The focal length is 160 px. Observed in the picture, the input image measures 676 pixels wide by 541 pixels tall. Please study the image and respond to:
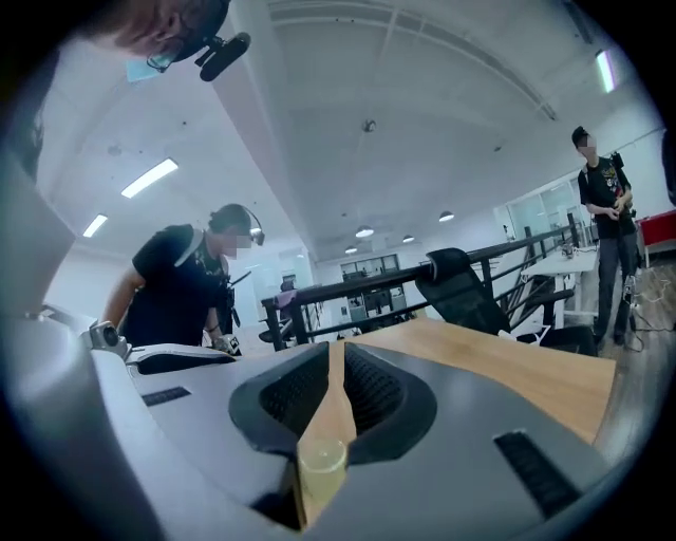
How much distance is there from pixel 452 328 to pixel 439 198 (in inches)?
219.12

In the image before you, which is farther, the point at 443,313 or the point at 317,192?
the point at 317,192

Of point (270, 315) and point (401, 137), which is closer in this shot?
point (270, 315)

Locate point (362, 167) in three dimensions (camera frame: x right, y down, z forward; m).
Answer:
(0.520, -2.190, 3.181)

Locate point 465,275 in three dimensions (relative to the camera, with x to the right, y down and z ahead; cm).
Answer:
(76.8, 5.5, 82.3)

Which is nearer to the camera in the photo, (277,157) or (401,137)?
(277,157)

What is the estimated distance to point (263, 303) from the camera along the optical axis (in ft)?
2.682

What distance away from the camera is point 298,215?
8.384 ft

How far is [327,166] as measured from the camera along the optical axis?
9.803 ft

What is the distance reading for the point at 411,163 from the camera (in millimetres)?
3146

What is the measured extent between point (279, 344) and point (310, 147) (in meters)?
3.049

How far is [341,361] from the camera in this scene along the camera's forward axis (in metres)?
0.514

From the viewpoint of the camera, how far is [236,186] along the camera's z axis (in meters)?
3.100

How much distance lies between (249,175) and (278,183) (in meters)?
2.145

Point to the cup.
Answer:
[321,462]

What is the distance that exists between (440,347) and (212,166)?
401.9 cm

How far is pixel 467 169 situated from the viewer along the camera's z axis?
3253mm

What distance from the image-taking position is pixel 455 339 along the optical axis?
0.451 metres
